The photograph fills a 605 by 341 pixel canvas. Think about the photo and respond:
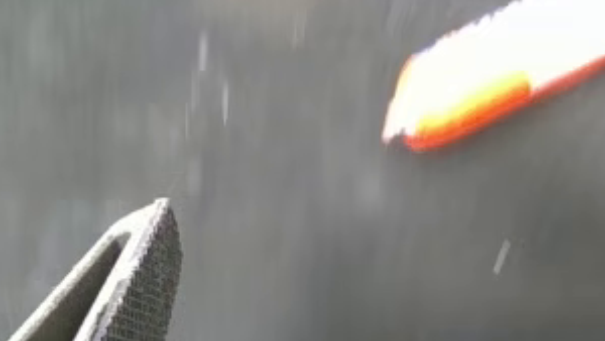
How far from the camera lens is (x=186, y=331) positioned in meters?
0.21

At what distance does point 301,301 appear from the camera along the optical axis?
0.691 ft

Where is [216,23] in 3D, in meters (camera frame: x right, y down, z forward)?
(-0.035, -0.061, 0.286)

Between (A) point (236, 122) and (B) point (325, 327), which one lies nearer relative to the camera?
(B) point (325, 327)

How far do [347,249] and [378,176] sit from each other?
0.099 ft

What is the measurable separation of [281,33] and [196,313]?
0.12 meters

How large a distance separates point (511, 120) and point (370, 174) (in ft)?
0.19

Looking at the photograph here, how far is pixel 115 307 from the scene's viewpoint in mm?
92

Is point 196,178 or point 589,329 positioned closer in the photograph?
point 589,329

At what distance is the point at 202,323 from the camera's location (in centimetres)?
21.1

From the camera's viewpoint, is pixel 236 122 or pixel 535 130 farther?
pixel 236 122

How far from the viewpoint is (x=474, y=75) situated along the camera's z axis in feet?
0.74

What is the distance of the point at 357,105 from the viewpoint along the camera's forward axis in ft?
0.83

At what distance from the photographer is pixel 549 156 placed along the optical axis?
0.23 meters

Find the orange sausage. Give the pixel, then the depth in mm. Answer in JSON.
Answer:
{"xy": [581, 25], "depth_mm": 234}

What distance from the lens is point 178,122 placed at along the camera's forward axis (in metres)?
0.26

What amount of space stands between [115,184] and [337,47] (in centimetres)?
10.2

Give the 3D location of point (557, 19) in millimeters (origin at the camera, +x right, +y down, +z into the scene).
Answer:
(91, -54, 230)
